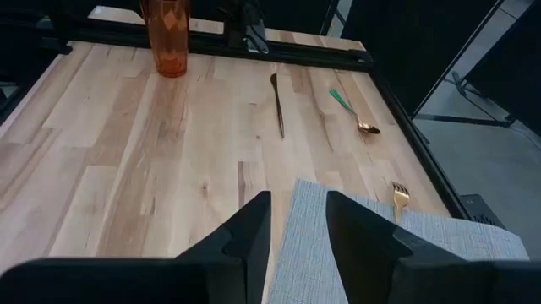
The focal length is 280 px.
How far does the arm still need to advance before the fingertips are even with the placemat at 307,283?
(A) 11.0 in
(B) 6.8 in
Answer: (B)
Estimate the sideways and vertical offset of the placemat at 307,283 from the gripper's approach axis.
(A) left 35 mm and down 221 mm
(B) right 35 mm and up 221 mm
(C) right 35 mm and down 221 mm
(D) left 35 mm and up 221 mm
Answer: (C)
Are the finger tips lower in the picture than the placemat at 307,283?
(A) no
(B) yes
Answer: (A)
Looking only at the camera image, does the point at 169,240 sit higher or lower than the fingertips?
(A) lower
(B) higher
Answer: (A)
